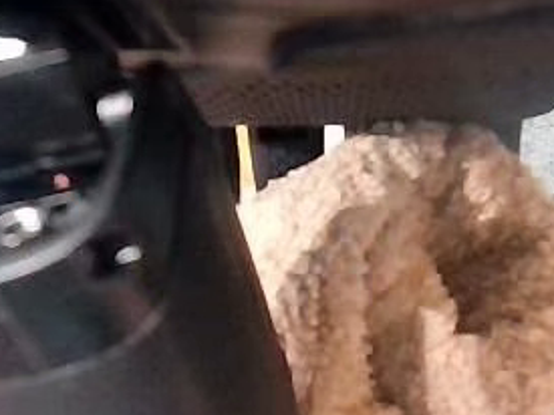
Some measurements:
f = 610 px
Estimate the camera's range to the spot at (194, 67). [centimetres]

7.1 cm

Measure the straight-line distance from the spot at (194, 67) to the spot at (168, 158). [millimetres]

12 mm

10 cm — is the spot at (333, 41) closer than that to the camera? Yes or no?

Yes

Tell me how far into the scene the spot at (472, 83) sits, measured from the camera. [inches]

3.1 in

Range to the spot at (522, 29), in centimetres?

6.3 cm

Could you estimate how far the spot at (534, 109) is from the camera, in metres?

0.080 m

